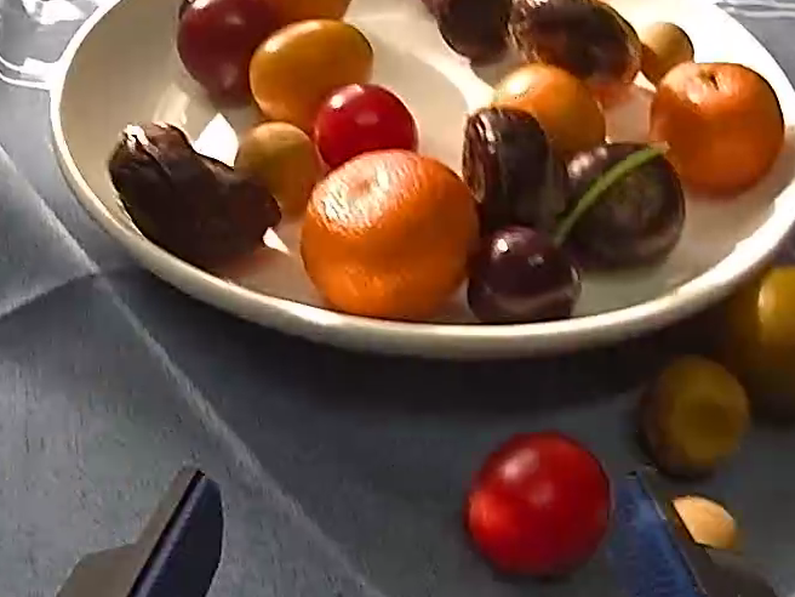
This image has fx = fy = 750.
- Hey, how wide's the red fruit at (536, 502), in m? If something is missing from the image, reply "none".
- 0.030 m
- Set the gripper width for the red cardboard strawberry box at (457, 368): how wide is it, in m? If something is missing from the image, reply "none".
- none
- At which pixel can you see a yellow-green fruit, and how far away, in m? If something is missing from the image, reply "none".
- (788, 339), 0.166 m
